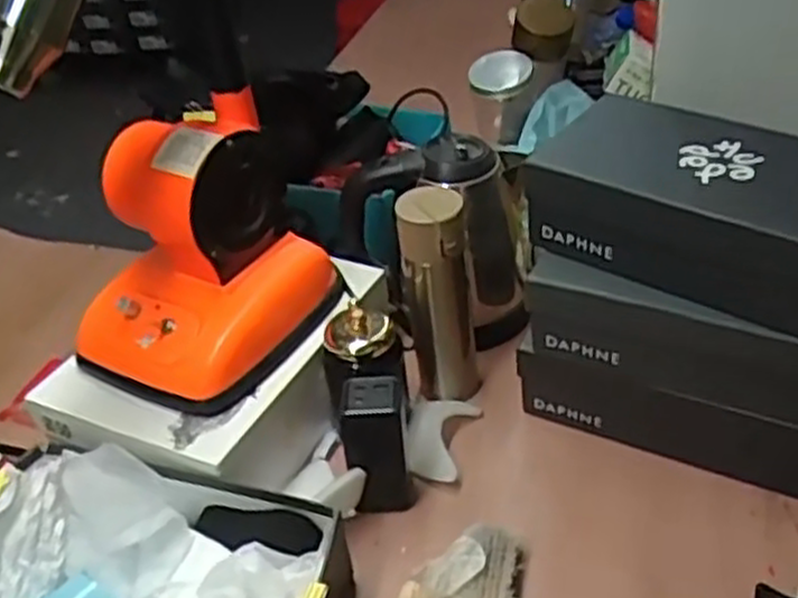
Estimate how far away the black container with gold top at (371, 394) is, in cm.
81.0
